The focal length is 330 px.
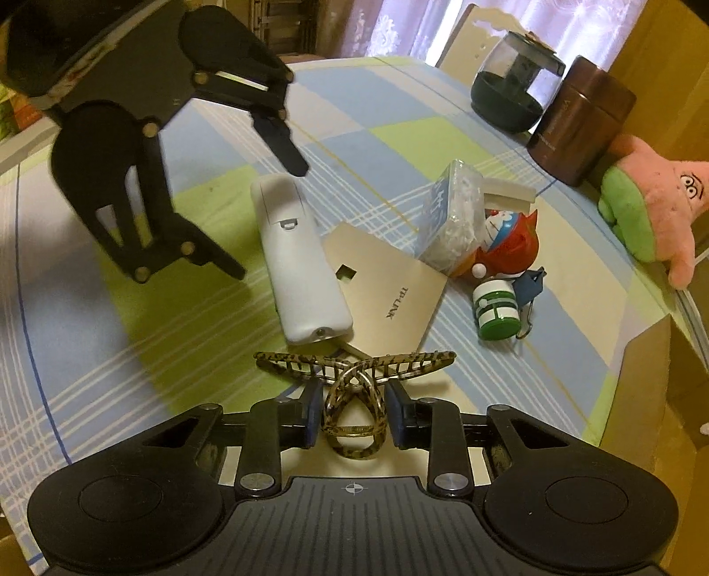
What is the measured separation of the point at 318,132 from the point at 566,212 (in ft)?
1.039

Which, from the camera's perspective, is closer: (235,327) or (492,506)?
(492,506)

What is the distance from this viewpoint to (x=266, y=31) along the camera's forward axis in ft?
4.611

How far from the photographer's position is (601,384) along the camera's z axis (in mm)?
219

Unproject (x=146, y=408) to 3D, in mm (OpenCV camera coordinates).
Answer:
(-107, 52, 142)

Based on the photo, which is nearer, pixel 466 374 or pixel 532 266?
pixel 466 374

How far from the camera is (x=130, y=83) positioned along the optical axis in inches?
3.75

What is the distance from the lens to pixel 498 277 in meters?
0.211

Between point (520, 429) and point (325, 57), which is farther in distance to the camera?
point (325, 57)

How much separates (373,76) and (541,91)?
0.872 feet

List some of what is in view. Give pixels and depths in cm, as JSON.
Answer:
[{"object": "flat gold plate", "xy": [390, 283], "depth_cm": 20.8}, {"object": "white stick-shaped box", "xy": [301, 265], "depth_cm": 18.7}, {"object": "tabletop", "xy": [132, 354], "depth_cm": 15.3}]

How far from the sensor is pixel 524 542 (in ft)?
0.124

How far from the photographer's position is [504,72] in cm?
38.1

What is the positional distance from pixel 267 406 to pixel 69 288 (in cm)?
17.9

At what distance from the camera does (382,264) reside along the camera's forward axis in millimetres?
216

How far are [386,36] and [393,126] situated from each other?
4.867 feet

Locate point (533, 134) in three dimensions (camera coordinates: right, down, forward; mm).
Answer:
(275, -262, 403)

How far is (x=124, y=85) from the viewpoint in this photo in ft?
0.307
